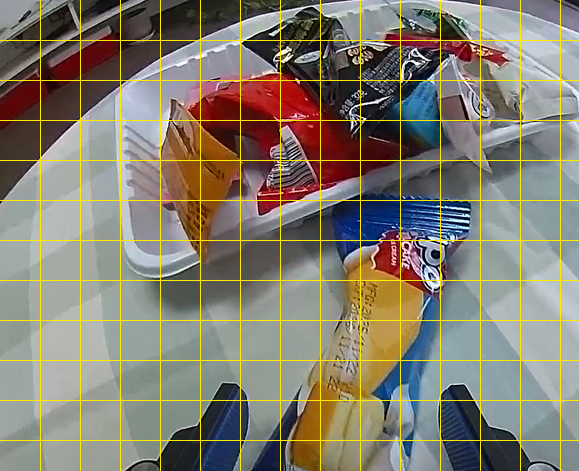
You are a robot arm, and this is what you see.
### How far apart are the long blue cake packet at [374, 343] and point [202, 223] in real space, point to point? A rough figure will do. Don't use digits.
eight centimetres

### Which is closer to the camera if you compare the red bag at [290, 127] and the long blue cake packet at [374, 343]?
the long blue cake packet

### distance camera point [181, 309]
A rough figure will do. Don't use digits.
eighteen centimetres

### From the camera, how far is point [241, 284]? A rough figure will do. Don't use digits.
eighteen centimetres

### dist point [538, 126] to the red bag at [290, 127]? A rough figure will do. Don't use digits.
thirteen centimetres

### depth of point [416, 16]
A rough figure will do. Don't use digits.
twenty-eight centimetres

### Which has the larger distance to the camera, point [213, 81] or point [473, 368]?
point [213, 81]

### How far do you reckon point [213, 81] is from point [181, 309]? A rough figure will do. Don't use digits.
twenty centimetres

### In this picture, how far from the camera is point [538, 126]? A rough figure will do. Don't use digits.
eighteen centimetres

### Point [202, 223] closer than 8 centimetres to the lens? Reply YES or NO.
NO

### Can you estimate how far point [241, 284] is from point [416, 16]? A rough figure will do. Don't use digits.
twenty-five centimetres

